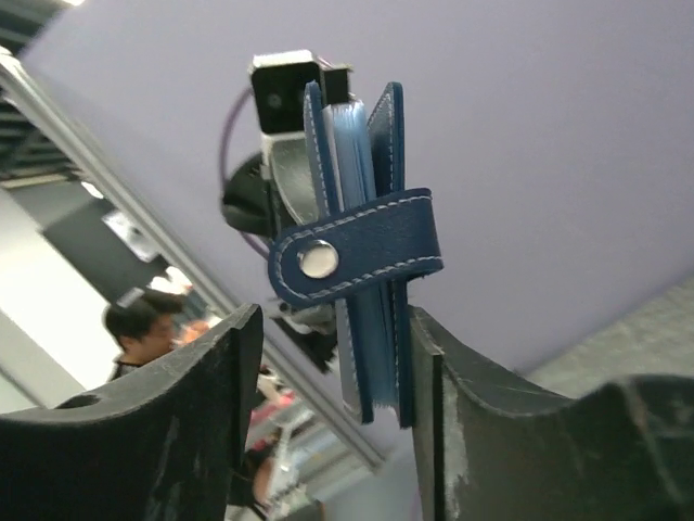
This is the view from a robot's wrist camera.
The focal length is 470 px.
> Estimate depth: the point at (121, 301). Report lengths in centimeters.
90.8 centimeters
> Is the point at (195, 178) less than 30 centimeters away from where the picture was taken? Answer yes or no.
No
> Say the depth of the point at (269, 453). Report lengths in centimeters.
135.3 centimeters
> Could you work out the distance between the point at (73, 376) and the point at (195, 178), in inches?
103.2 inches
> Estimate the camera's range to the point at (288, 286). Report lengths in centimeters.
12.5 centimeters
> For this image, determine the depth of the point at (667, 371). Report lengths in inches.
23.4 inches
